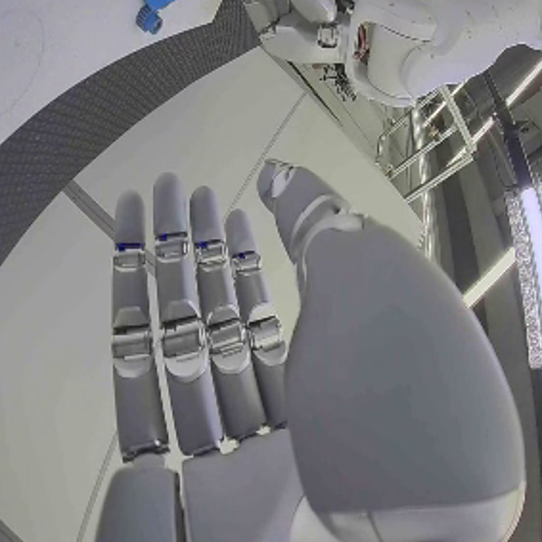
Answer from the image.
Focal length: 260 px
depth of the point at x=535, y=226
(Unit: centimeters) 41.0 centimeters
What distance is the point at x=138, y=90 from the camera at? (Unit: centimeters) 32.2 centimeters
What is the depth value of the point at x=491, y=240? (Unit: centimeters) 195.1 centimeters
